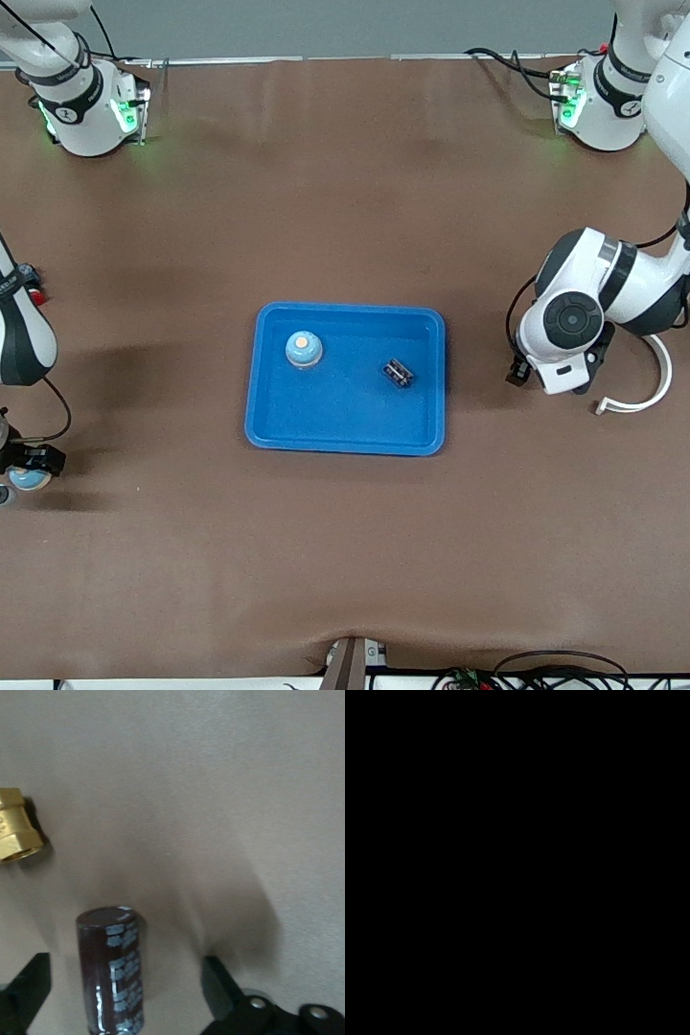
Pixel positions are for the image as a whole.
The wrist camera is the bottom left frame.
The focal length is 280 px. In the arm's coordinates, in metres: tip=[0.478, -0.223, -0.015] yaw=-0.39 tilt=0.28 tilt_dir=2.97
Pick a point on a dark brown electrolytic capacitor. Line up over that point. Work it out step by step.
Dark brown electrolytic capacitor: pixel (112, 967)
Going straight down, the gripper lands at: (127, 970)
Error right in the image ≈ 0.006 m, ignoring height (the point only appears left of the landing spot because of the viewpoint)
Error up in the image ≈ 0.021 m
Image right, in the arm's axes = (cos(yaw), sin(yaw)) = (cos(-0.39), sin(-0.39)) = (0.925, -0.380)
Image up, in the arm's axes = (-sin(yaw), cos(yaw)) = (0.380, 0.925)
Move = error right * image right + error up * image up = 0.006 * (0.925, -0.380) + 0.021 * (0.380, 0.925) = (0.014, 0.017) m
Goal = tip + move = (0.478, -0.223) + (0.014, 0.017) = (0.492, -0.206) m
Distance to move = sqrt(0.014^2 + 0.017^2) = 0.022 m
Lined up before moving (within 0.02 m)? 0.022 >= 0.02, so no
